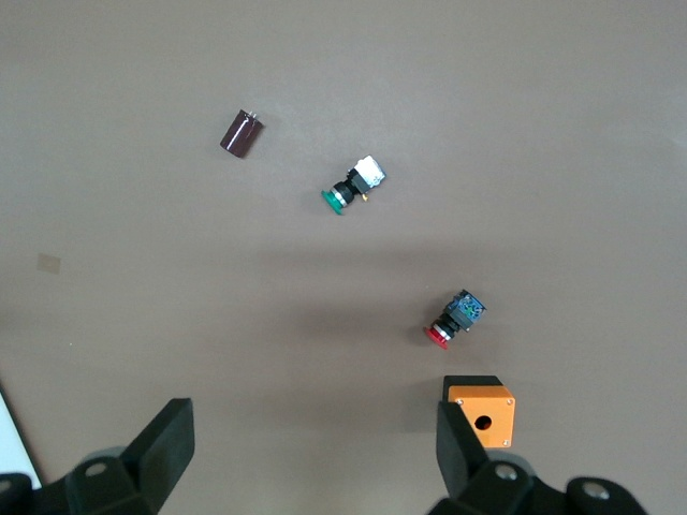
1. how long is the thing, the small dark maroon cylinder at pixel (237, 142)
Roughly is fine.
5 centimeters.
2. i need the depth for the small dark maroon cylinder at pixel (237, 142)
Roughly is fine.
50 centimeters.
